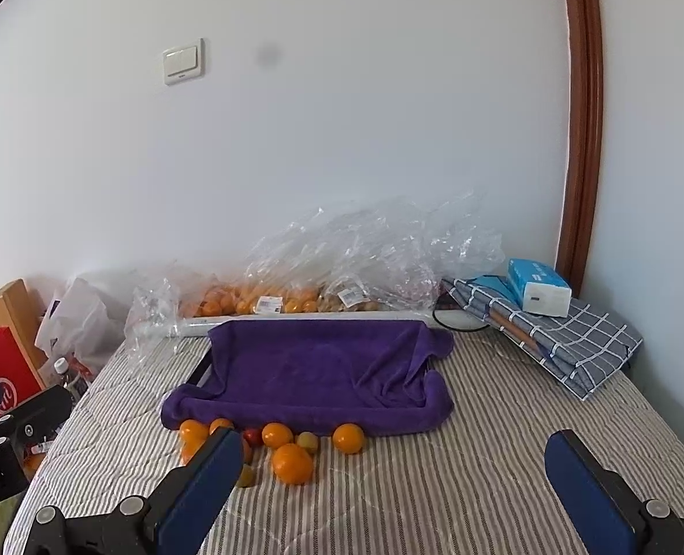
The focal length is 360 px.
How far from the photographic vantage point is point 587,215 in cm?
62.1

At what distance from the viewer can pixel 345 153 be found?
25.69 inches

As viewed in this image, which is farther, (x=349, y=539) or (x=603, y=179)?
(x=603, y=179)

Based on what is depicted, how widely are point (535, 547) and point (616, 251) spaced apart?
581 millimetres

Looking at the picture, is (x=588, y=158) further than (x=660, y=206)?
Yes

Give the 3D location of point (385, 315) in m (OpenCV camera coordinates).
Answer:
(0.070, 0.062, 0.577)

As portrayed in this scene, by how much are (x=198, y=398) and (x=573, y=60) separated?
2.979 feet

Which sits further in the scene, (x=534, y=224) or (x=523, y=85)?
(x=534, y=224)

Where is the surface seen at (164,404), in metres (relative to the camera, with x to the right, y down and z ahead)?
(-0.242, 0.157, 0.409)

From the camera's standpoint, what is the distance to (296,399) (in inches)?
17.40

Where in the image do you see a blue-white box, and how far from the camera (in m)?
(540,288), 0.522 m

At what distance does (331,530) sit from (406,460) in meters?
0.12

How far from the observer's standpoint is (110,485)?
0.31 m

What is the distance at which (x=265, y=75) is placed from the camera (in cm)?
59.5

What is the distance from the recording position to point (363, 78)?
59.5cm

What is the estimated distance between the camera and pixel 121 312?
2.594 ft

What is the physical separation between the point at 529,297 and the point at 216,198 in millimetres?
619

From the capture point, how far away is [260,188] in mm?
680
